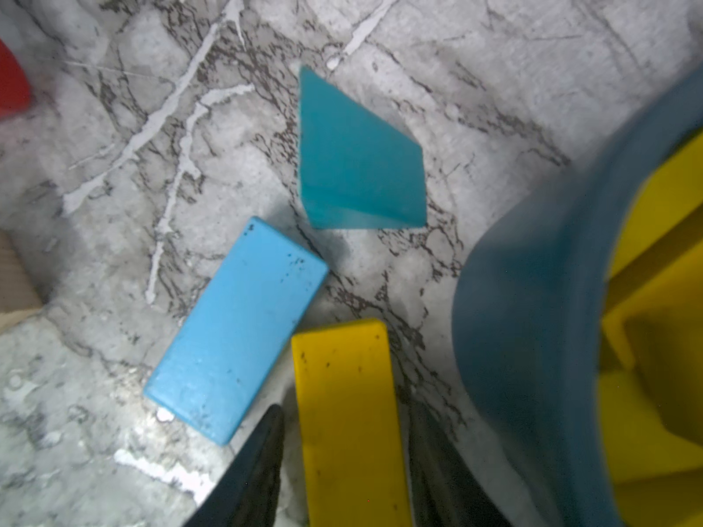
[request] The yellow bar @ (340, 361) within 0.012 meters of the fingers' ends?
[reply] no
